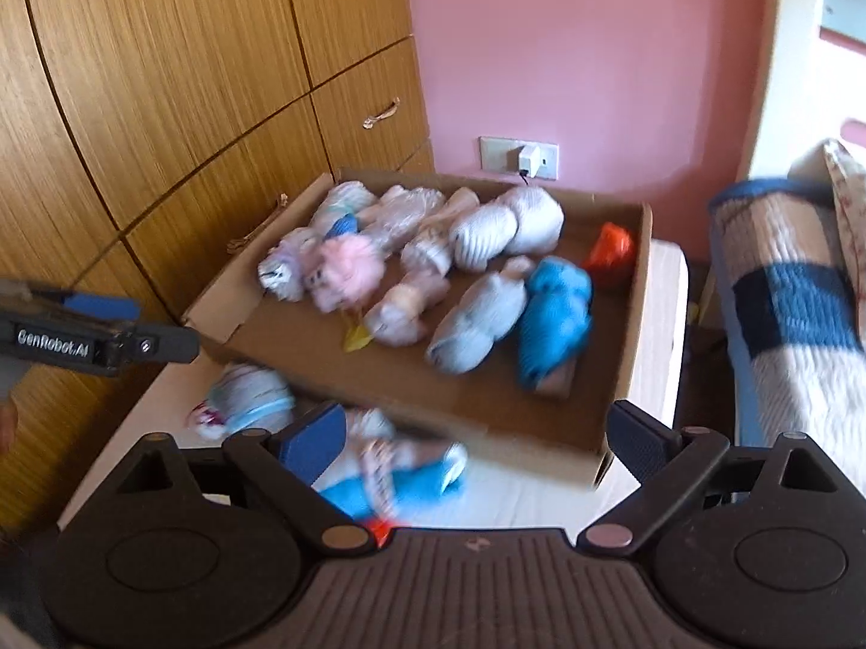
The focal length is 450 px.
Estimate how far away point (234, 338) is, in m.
0.348
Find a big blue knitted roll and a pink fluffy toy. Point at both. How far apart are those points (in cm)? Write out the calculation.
Big blue knitted roll: pixel (554, 323), depth ≈ 26.7 cm
Pink fluffy toy: pixel (351, 269), depth ≈ 33.1 cm
Difference across the image ≈ 14.7 cm
Depth difference = 33.1 - 26.7 = 6.4 cm
Straight-line distance = sqrt(difference across the image^2 + depth difference^2) = sqrt(14.7^2 + 6.4^2) = 16.0 cm
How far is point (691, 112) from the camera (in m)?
0.715
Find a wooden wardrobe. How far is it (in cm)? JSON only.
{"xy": [197, 54], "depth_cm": 36.5}
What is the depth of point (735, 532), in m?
0.052
